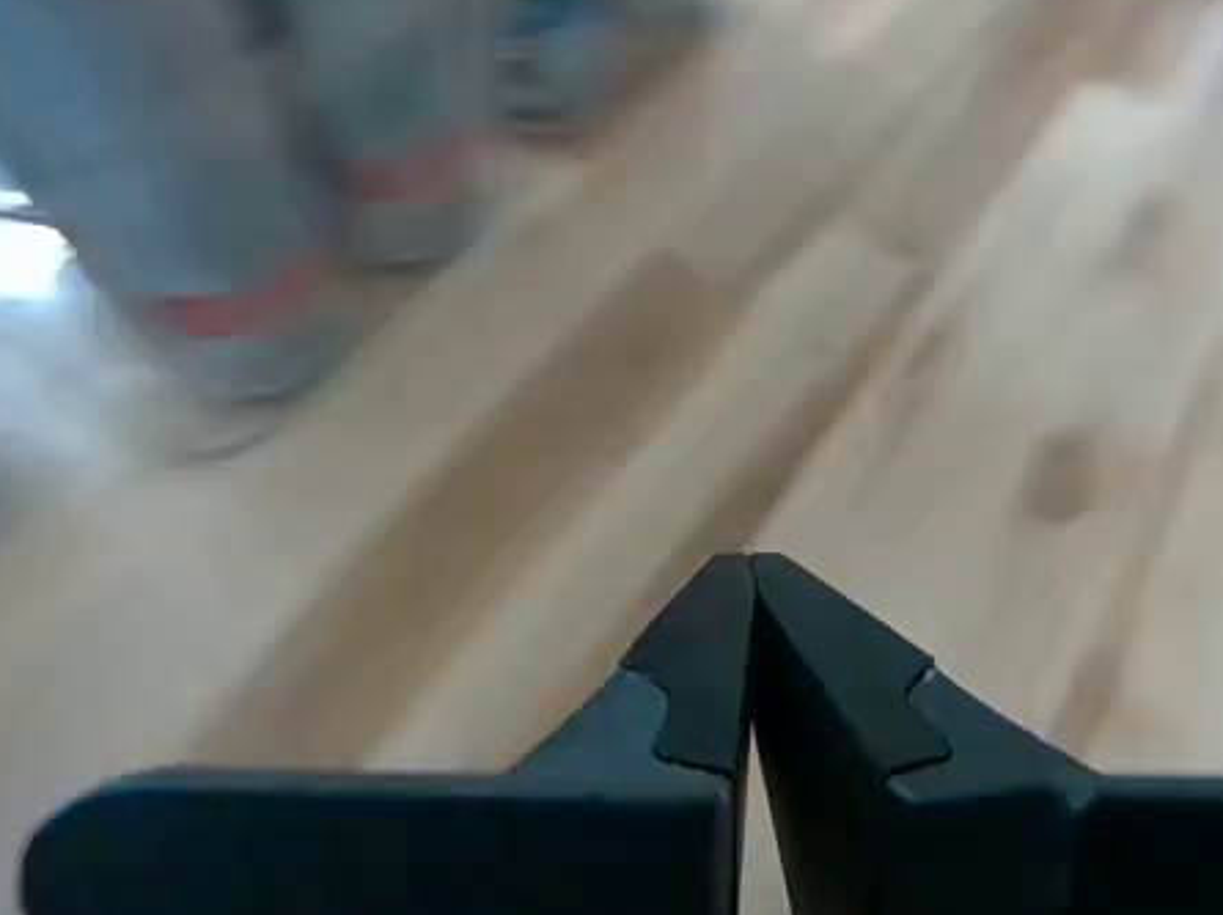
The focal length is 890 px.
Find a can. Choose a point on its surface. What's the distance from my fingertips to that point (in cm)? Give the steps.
Where the fingertips would meet: pixel (759, 597), depth: about 11.0 cm
Can: pixel (86, 34), depth: about 18.3 cm
Ahead = object depth - fingertip depth = 18.3 - 11.0 = 7.3 cm
Right of the fingertips: about -13.3 cm
Down from the fingertips: about -10.4 cm
Distance = sqrt(ahead^2 + right^2 + down^2) = sqrt(7.3^2 + (-13.3)^2 + (-10.4)^2) = 18.4 cm
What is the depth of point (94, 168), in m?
0.205
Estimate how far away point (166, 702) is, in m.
0.236
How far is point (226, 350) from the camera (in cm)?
26.6
